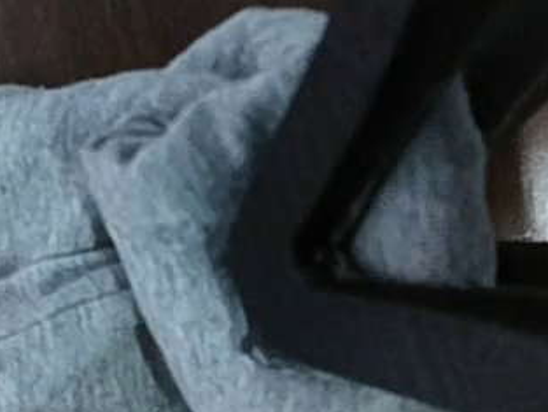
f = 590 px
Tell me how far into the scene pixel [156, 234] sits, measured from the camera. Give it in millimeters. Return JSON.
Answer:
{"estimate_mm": 68}
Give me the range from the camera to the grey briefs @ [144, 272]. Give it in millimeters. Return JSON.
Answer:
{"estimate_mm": 69}
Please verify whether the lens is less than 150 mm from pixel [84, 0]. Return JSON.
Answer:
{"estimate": true}
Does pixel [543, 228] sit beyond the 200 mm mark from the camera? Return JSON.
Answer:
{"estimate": false}
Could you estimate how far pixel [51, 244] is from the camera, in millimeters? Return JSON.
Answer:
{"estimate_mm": 86}
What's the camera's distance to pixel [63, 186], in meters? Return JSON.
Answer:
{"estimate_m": 0.085}
